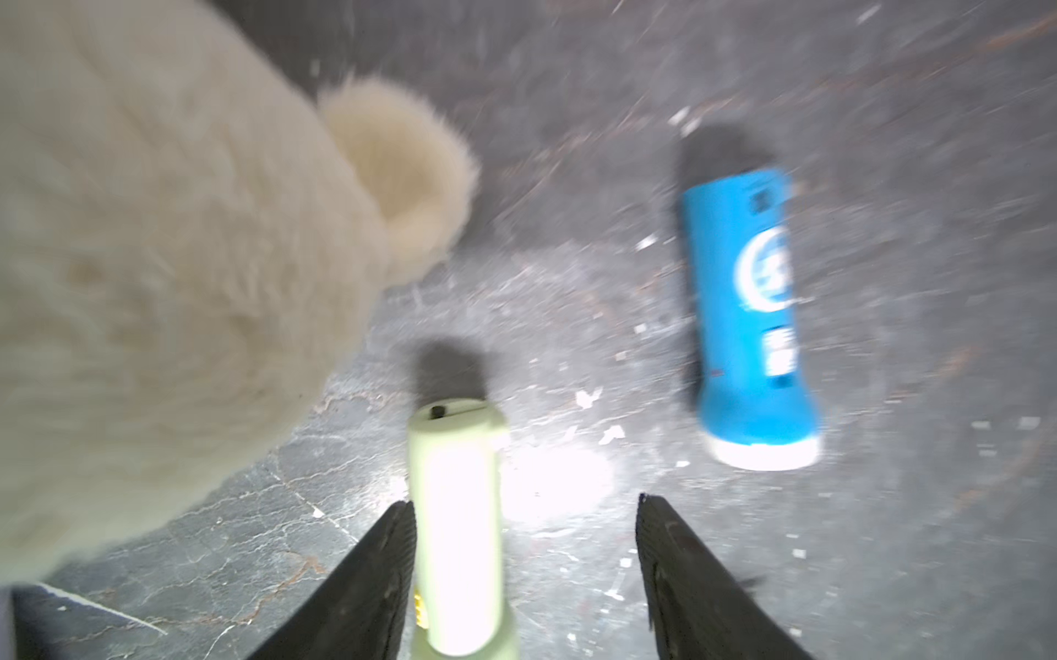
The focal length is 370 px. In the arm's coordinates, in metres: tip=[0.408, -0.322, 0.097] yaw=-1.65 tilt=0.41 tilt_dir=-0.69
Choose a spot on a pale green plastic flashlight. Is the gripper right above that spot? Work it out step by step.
Pale green plastic flashlight: pixel (457, 432)
Where the gripper would land: (495, 432)
Error right in the image ≈ -0.015 m
Error up in the image ≈ 0.004 m
Image right, in the arm's axes = (cos(yaw), sin(yaw)) = (cos(-1.65), sin(-1.65)) = (-0.079, -0.997)
Image up, in the arm's axes = (-sin(yaw), cos(yaw)) = (0.997, -0.079)
Move = error right * image right + error up * image up = -0.015 * (-0.079, -0.997) + 0.004 * (0.997, -0.079) = (0.005, 0.015) m
Target = tip + move = (0.408, -0.322) + (0.005, 0.015) = (0.413, -0.307) m
Length of the move = sqrt(0.005^2 + 0.015^2) = 0.016 m
Lined up (within 0.02 m)? 0.016 < 0.02, so yes
